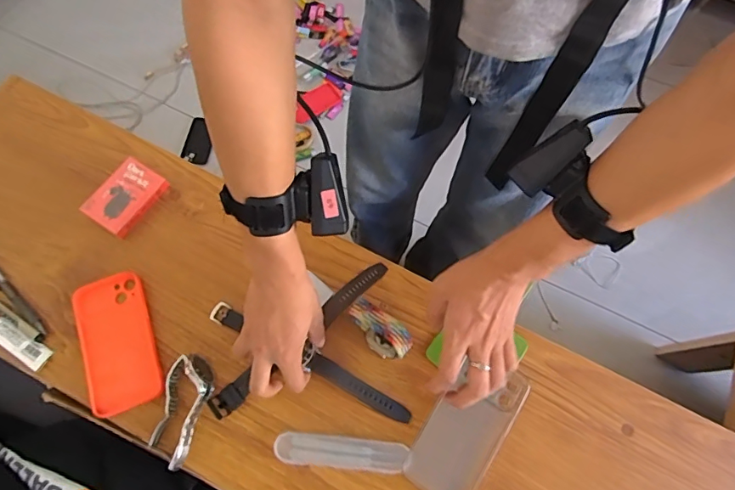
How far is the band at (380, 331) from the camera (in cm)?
53.8
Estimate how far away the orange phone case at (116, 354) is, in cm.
55.2
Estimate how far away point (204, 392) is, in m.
0.488
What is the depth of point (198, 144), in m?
1.376
